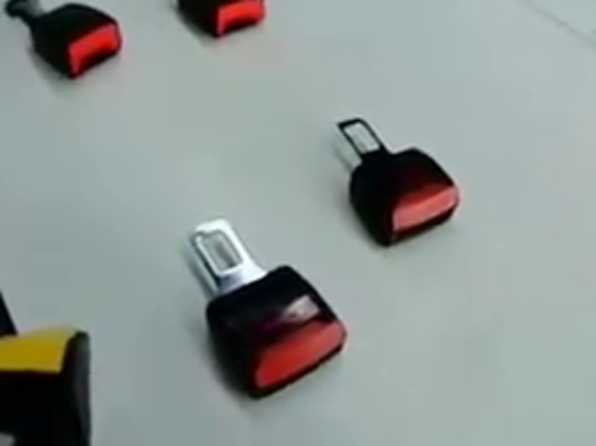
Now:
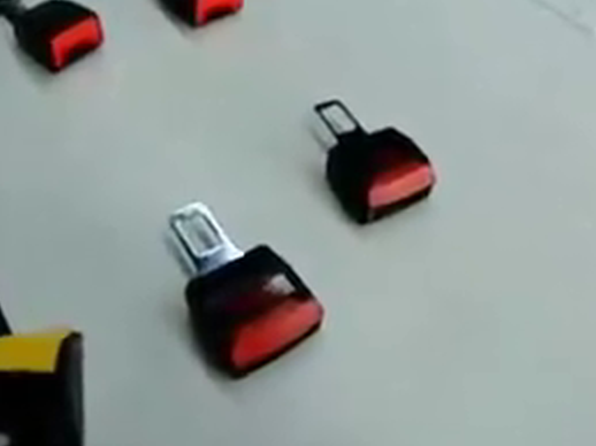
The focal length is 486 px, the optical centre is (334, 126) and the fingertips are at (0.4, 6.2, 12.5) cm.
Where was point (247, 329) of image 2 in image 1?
[269, 350]
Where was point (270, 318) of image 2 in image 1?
[293, 339]
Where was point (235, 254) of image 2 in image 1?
[258, 273]
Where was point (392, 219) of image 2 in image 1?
[415, 241]
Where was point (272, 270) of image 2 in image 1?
[296, 291]
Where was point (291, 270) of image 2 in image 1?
[315, 291]
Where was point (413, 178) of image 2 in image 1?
[437, 200]
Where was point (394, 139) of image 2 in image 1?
[418, 160]
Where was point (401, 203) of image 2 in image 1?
[424, 225]
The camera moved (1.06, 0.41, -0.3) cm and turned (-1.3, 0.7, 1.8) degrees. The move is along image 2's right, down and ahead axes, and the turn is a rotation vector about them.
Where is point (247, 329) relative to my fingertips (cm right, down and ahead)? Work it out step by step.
In image 1: (269, 350)
Lens distortion: too large to triangulate
Depth: about 18.8 cm
Right of the camera: about -3.6 cm
Down from the camera: about 8.5 cm
From the fingertips = (right, down, depth) - fingertips = (-3.6, 8.5, 18.8) - (0.4, 6.2, 12.5) = (-4.0, 2.3, 6.3) cm
Between the fingers? no
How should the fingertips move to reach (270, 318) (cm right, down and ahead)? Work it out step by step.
In image 1: (293, 339)
Lens distortion: too large to triangulate
Depth: about 19.3 cm
Right of the camera: about -2.7 cm
Down from the camera: about 8.1 cm
From the fingertips = (right, down, depth) - fingertips = (-2.7, 8.1, 19.3) - (0.4, 6.2, 12.5) = (-3.1, 1.9, 6.8) cm
Between the fingers? no
